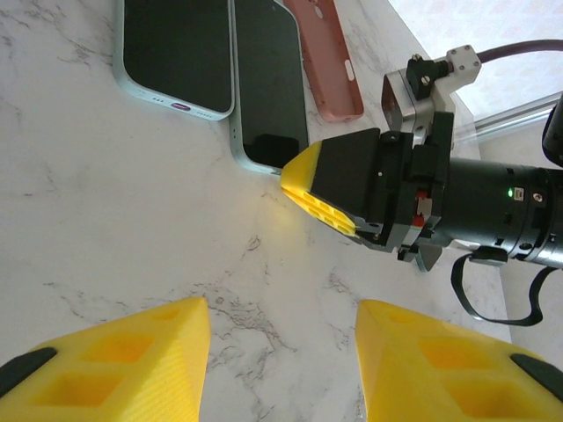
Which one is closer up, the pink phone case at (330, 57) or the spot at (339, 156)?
the spot at (339, 156)
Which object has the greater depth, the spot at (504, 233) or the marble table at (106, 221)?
the spot at (504, 233)
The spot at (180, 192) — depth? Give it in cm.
about 19.4 cm
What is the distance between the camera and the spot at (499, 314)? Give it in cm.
about 60.8 cm
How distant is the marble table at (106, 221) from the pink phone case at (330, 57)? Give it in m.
about 0.279 m
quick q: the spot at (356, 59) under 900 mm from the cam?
yes
